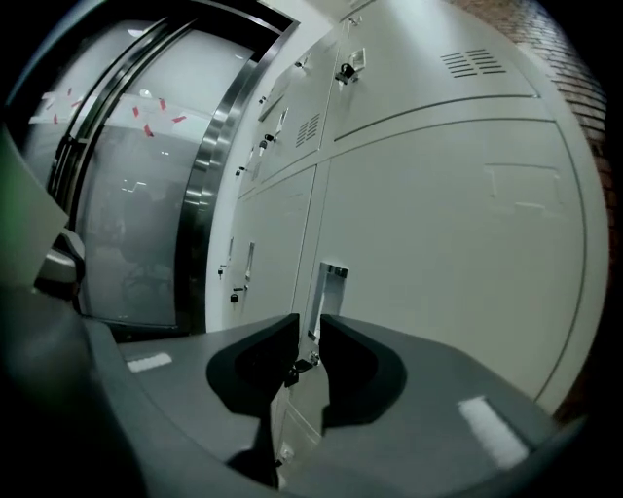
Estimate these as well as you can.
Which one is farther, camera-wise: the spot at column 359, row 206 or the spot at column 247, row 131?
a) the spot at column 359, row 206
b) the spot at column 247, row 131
b)
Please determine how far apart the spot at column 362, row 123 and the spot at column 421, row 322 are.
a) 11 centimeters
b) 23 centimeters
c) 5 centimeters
b)
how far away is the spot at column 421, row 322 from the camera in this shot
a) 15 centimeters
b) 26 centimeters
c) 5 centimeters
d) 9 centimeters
d)
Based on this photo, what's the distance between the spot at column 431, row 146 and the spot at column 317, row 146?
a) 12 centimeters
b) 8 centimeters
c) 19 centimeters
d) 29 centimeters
c)
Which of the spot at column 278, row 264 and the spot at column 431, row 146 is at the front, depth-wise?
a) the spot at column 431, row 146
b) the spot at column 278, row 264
a)
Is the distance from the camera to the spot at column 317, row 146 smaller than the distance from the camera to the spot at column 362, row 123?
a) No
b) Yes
a)
